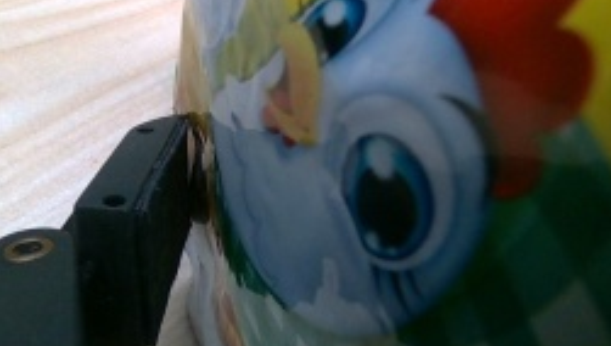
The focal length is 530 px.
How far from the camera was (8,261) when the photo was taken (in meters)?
0.068

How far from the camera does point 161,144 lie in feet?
0.297

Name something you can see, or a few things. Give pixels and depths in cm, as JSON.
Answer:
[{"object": "cartoon chicken", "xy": [398, 183], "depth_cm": 5.5}]

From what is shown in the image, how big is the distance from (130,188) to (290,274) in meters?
0.027

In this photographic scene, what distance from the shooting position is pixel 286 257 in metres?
0.072

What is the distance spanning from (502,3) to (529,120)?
0.41 inches

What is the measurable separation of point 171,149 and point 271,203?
26mm

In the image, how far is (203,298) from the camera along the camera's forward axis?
98 mm

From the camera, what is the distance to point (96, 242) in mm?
73

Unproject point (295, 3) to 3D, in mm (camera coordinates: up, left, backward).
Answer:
(21, 1, -64)

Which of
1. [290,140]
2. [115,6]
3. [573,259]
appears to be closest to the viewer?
[573,259]

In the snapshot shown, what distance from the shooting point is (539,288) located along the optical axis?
0.048m

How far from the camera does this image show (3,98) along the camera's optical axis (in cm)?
13.5

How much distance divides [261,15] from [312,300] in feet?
0.126

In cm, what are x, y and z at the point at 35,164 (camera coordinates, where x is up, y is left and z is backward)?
(0.2, 6.6, -12.6)

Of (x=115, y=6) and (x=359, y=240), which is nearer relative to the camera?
(x=359, y=240)

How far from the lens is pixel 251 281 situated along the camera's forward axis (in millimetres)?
81

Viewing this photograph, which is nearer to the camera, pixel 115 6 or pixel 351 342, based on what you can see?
pixel 351 342
